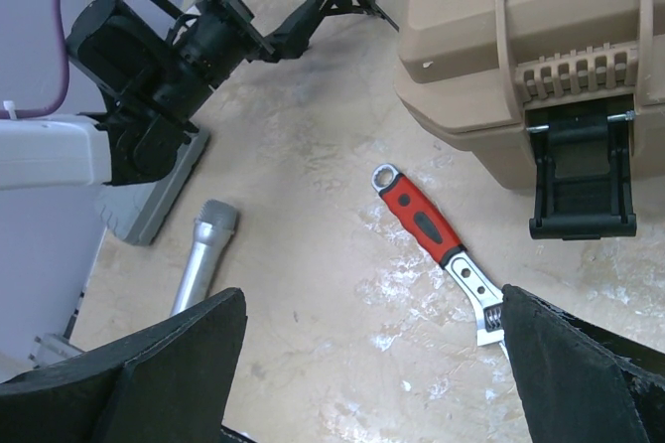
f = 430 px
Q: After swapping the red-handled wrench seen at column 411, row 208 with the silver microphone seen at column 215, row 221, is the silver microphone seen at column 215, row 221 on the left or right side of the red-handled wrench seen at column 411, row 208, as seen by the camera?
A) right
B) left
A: A
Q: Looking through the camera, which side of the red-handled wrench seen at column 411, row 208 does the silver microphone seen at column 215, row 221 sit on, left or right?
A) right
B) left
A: B
